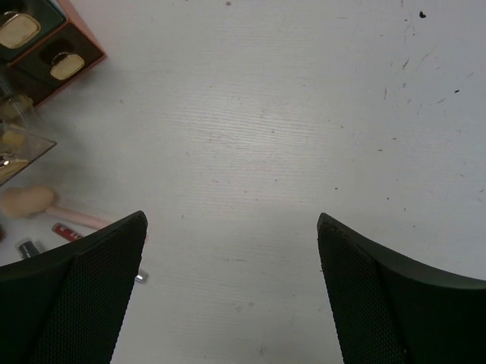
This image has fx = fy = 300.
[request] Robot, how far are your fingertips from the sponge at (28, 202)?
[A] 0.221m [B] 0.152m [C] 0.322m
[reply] [C] 0.322m
